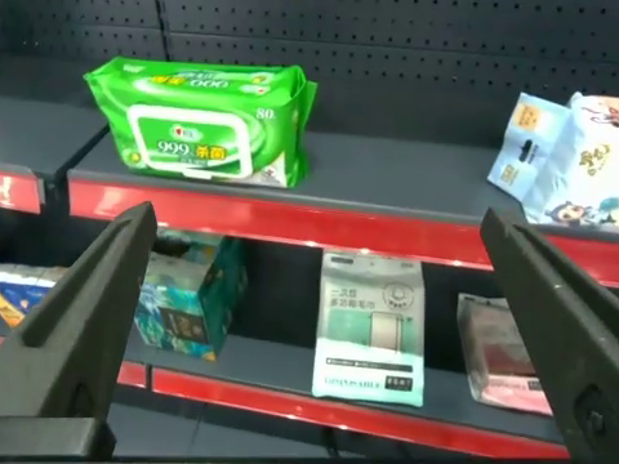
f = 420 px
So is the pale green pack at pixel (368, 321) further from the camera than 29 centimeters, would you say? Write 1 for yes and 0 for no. 1
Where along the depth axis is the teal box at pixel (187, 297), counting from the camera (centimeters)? 60.7 centimeters
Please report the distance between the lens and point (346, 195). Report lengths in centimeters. 42.3 centimeters
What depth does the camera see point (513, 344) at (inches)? 28.6 inches
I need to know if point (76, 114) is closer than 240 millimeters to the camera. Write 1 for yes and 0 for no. 0
